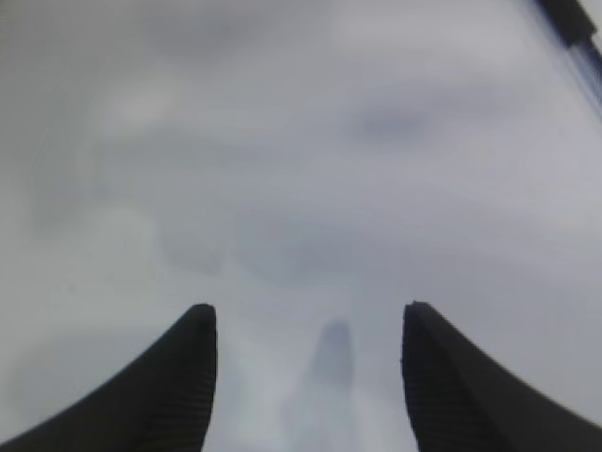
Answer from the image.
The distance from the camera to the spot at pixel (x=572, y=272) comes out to 16.4cm.
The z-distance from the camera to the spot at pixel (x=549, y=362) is 16.2cm.
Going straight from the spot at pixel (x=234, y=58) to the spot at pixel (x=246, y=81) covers 1.2cm.
